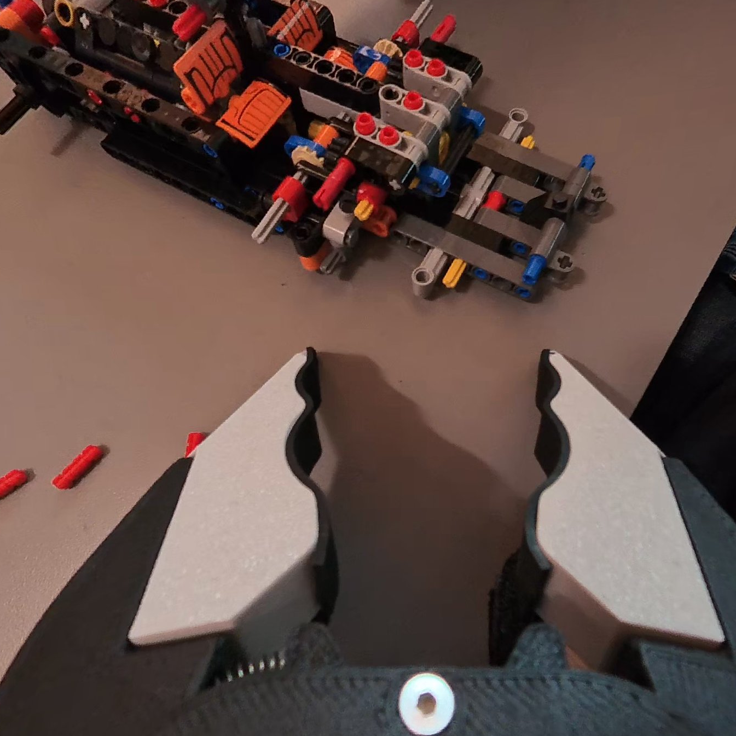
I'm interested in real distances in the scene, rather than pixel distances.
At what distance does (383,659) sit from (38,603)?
10.5cm

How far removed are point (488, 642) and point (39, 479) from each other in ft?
0.495

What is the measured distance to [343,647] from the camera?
127mm

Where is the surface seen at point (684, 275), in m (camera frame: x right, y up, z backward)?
(0.117, 0.034, -0.149)

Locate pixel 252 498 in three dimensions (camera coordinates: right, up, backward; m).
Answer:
(-0.020, -0.024, -0.083)

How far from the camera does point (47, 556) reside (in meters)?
0.148

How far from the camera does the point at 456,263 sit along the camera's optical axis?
5.91 inches

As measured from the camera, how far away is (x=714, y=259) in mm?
149

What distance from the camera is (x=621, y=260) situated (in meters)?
0.154

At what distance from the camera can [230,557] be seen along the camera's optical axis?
0.071 metres

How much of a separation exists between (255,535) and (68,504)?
109 mm

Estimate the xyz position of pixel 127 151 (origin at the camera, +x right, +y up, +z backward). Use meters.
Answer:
(-0.085, 0.078, -0.182)

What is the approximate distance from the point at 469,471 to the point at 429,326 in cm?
5.3

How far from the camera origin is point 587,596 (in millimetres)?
58

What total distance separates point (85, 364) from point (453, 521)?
0.137 meters

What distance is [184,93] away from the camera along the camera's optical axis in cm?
15.6

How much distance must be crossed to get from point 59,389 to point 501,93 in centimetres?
20.1

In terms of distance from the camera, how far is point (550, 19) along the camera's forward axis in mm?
194
